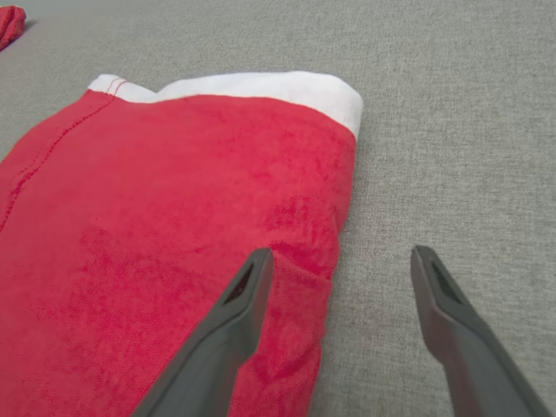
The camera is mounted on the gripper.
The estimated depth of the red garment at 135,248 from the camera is 133 millimeters.
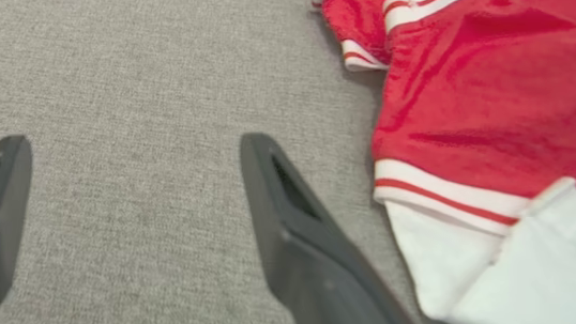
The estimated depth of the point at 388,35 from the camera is 236 millimeters.
